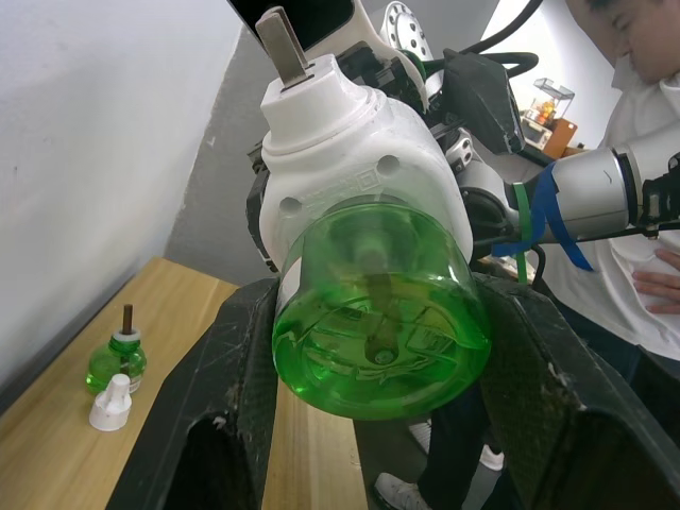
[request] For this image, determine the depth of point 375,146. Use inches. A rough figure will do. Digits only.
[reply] 4
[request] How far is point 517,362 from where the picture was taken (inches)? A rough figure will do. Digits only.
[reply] 3
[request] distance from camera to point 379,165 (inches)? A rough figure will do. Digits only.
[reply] 4
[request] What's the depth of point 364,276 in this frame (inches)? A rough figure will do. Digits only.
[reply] 3
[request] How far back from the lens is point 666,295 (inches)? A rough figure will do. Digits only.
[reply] 28
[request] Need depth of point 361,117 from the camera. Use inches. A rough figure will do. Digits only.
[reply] 4
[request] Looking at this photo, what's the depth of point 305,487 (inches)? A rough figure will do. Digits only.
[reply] 13
